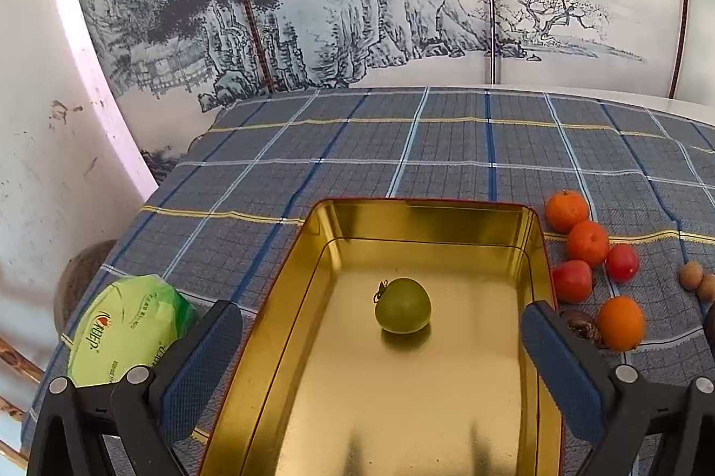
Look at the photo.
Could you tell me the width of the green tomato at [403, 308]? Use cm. Something like 3.5 cm.
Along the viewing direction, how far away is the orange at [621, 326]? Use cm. It's roughly 16.3 cm from the lens.
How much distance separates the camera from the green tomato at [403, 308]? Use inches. Its depth is about 8.0 in.
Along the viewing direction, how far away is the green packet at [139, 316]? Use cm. I'd estimate 18.9 cm.
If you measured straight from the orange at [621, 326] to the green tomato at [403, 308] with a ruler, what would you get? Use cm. About 14.7 cm, straight-line.
